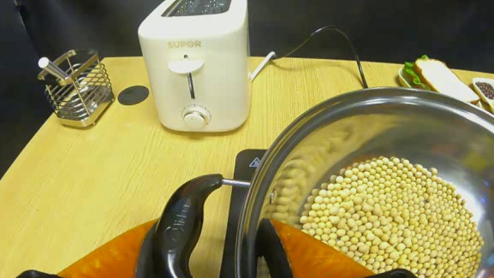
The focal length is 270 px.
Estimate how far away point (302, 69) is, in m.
0.48
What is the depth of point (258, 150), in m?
0.26
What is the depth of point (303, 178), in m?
0.19
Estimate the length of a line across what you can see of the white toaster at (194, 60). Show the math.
Actual size ≈ 11.2 cm
Endpoints: (146, 62), (248, 58)
Apparent size = √((248 - 146)² + (62 - 58)²) = 102 px
